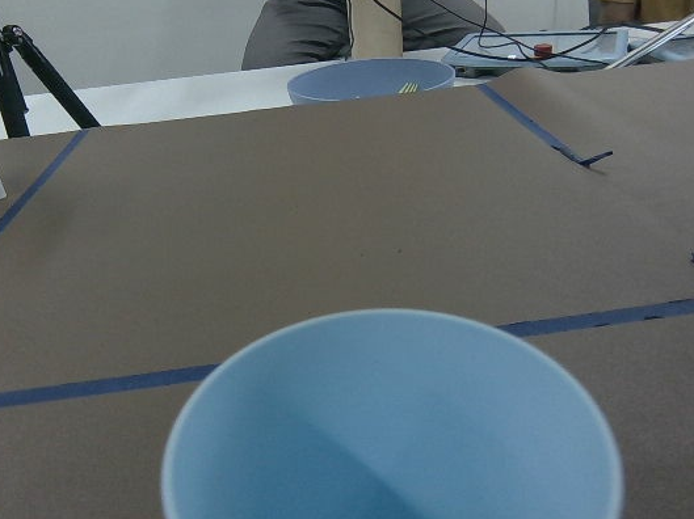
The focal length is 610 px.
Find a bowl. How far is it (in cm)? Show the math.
Location: (367, 76)
Opposite edges: (287, 86), (453, 68)
Apparent size = √((453 − 287)² + (86 − 68)²) = 167 px
Physical size ≈ 19.8 cm
Distance = focal length × physical size ÷ apparent size = 610 × 19.8 ÷ 167 = 72.3 cm
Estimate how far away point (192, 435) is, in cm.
14.2
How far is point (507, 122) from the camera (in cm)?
51.6
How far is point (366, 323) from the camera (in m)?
0.173
